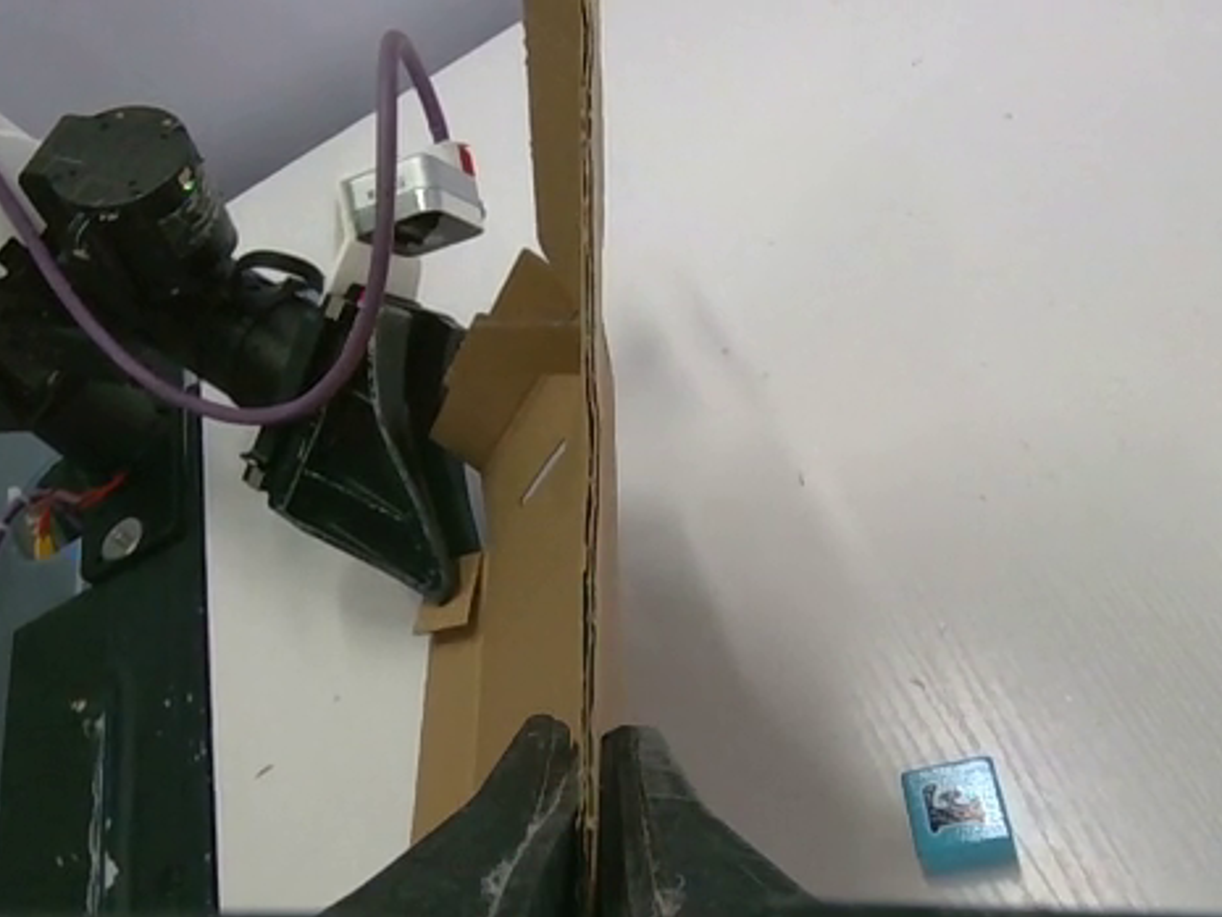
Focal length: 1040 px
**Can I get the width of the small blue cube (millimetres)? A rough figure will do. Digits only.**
28

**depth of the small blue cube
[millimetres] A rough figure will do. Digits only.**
316

